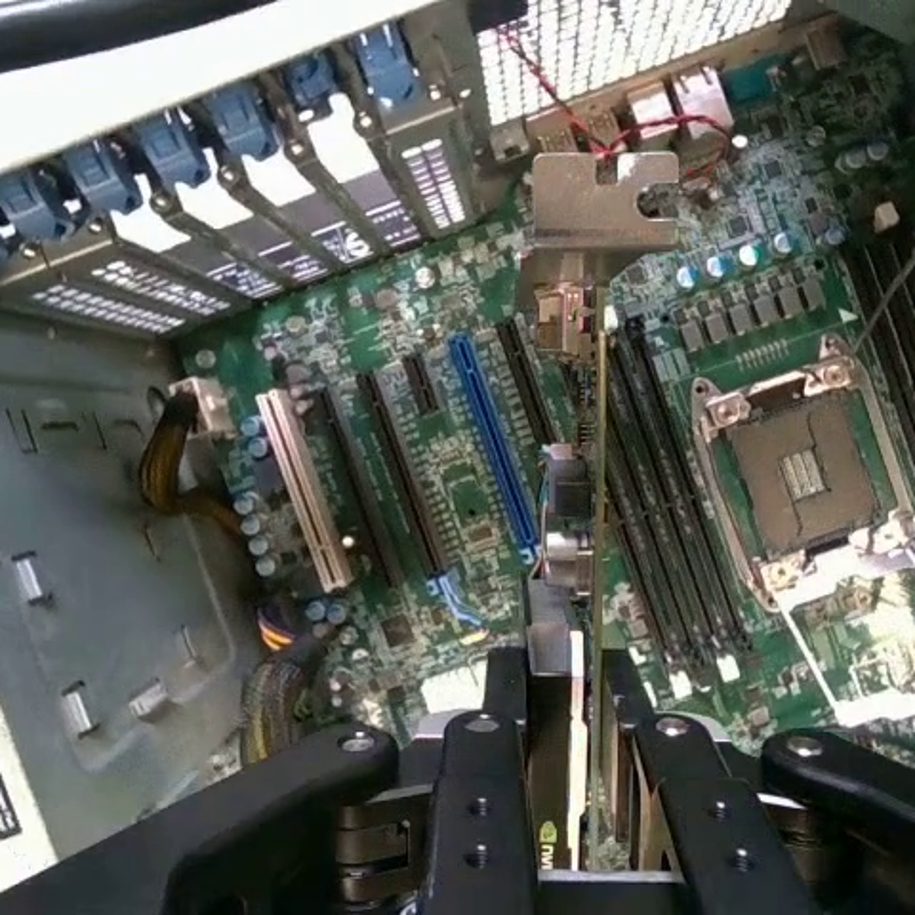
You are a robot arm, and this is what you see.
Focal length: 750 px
Side to side, the width of the processor socket is about 3 inches.
The range from the camera to the processor socket is 12 inches.
